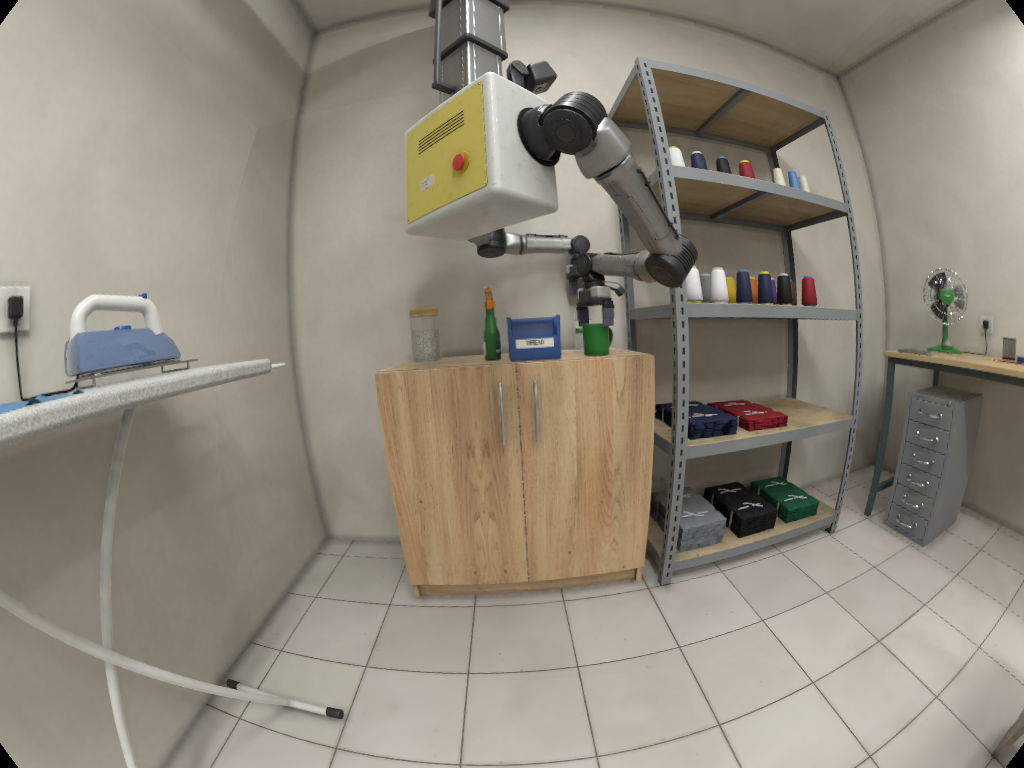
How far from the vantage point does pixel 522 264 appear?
138.8 cm

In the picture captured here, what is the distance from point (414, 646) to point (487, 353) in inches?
36.62

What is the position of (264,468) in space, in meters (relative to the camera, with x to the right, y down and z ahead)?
(-0.890, 0.304, 1.131)

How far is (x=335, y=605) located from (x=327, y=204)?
1.561 meters

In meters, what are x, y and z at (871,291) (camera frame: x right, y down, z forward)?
(2.090, -0.538, 1.432)

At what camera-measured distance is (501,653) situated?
89.2cm

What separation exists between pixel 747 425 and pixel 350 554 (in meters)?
1.643

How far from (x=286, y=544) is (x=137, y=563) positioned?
0.723 m

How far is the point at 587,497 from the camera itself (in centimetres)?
108.3

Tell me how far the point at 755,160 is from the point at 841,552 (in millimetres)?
1792

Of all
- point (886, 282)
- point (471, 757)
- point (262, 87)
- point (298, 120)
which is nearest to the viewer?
point (471, 757)

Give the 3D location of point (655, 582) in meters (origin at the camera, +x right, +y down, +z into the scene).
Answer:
(0.509, 0.704, 1.143)

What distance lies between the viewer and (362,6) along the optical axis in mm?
1066

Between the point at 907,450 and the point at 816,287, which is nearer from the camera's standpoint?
the point at 907,450

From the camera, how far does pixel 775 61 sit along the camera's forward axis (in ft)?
4.002

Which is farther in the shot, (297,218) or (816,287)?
(816,287)

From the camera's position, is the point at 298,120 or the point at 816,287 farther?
the point at 816,287

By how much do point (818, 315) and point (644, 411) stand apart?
754mm

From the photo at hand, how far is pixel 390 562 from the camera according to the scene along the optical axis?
4.506ft

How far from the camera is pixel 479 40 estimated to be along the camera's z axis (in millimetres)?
593

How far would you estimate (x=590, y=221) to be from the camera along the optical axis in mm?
1368

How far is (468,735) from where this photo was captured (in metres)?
0.605

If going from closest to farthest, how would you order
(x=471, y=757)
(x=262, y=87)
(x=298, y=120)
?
(x=471, y=757)
(x=262, y=87)
(x=298, y=120)
